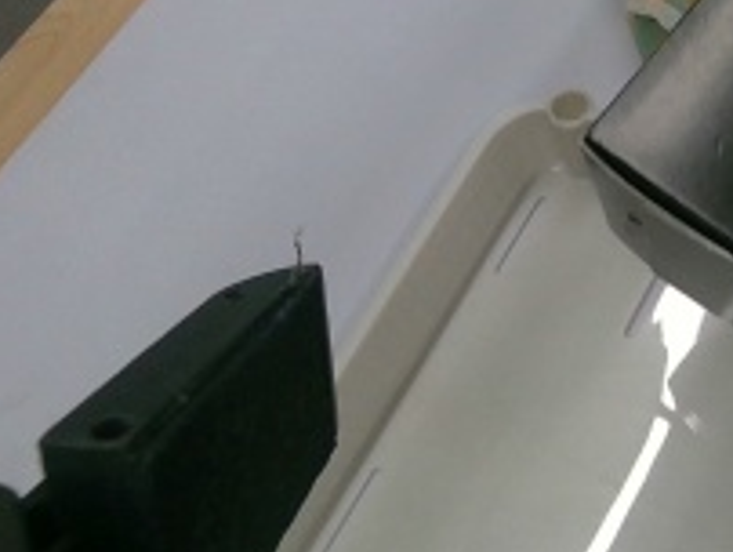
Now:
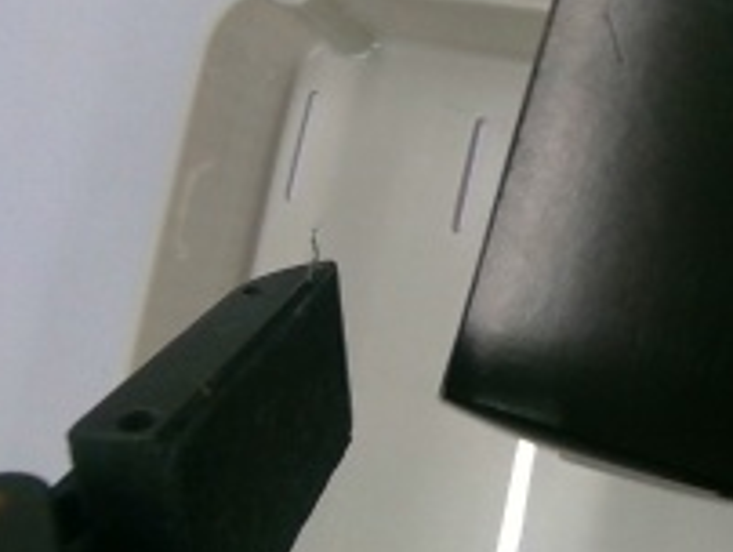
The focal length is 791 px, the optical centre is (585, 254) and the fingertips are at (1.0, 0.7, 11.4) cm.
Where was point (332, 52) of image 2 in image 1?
[565, 172]
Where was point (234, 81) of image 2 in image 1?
[493, 171]
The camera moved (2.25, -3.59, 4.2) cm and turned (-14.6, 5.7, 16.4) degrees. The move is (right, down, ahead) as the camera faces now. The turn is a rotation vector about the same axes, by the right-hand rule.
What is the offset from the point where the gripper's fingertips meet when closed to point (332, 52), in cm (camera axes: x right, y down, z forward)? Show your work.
Match in image 1: (565, 172)
Lens distortion: small
Without the rotation = (565, 172) rotated by (14.6, -5.7, -16.4) degrees = (429, -19)
Shift in x = 429 - 332 = 97 px
Pixels from centre = 429 - 585 = -156 px
Depth = (focal length * move right - pixels from centre * move ahead) / shift = (791 * 2.25 - (-156) * 4.2) / 97 = (1779.75 - (-655.2)) / 97 = 2434.95 / 97 = 25.1 cm
Right of the camera = (x - centre x) * depth / focal length = (332 - 585) * 25.1 / 791 = -8.0 cm
Down from the camera = (y - centre y) * depth / focal length = (52 - 254) * 25.1 / 791 = -6.4 cm
From the fingertips = (right, down, depth) - fingertips = (-8.0, -6.4, 25.1) - (1.0, 0.7, 11.4) = (-9.0, -7.1, 13.7) cm
Between the fingers? no
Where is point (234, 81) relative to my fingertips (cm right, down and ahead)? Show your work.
Match in image 1: (493, 171)
Lens distortion: small
Without the rotation = (493, 171) rotated by (14.6, -5.7, -16.4) degrees = (353, 0)
Shift in x = 353 - 234 = 119 px
Pixels from centre = 353 - 585 = -232 px
Depth = (focal length * move right - pixels from centre * move ahead) / shift = (791 * 2.25 - (-232) * 4.2) / 119 = (1779.75 - (-974.4)) / 119 = 2754.15 / 119 = 23.1 cm
Right of the camera = (x - centre x) * depth / focal length = (234 - 585) * 23.1 / 791 = -10.3 cm
Down from the camera = (y - centre y) * depth / focal length = (81 - 254) * 23.1 / 791 = -5.1 cm
From the fingertips = (right, down, depth) - fingertips = (-10.3, -5.1, 23.1) - (1.0, 0.7, 11.4) = (-11.3, -5.8, 11.7) cm
Between the fingers? no
